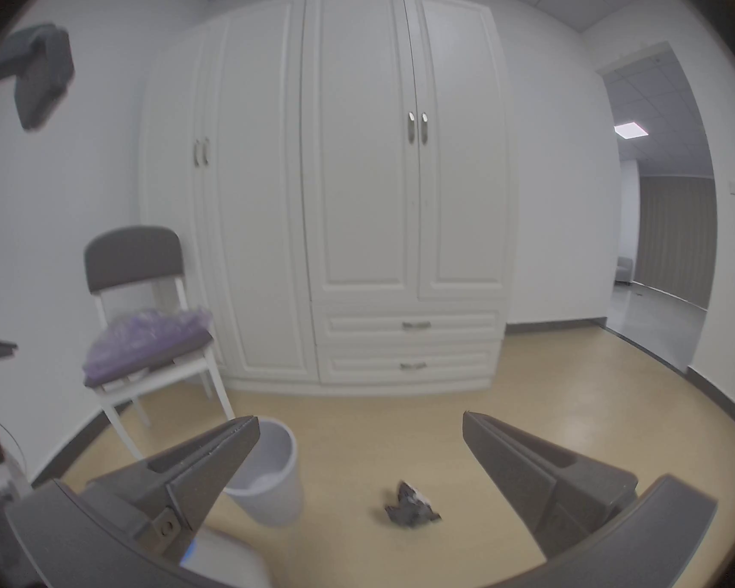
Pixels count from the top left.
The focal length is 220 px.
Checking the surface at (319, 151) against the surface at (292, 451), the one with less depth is the surface at (292, 451).
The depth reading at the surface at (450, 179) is 70 centimeters.
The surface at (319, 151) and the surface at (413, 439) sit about 105 centimeters from each other.
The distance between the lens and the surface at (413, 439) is 69 centimeters.
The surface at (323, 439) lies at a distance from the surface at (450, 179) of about 102 centimeters.
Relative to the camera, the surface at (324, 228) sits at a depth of 74 centimeters.
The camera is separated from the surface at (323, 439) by 69 centimeters.
